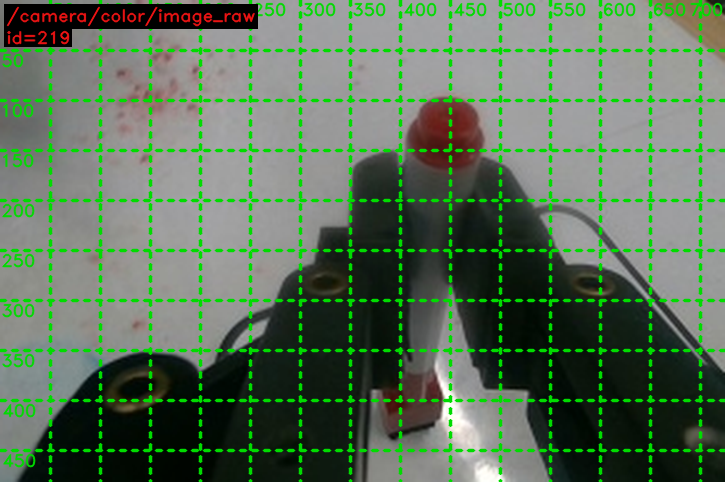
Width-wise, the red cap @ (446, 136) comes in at 11 mm.
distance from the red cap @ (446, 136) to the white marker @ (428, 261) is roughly 26 mm
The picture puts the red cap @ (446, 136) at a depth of 83 mm.
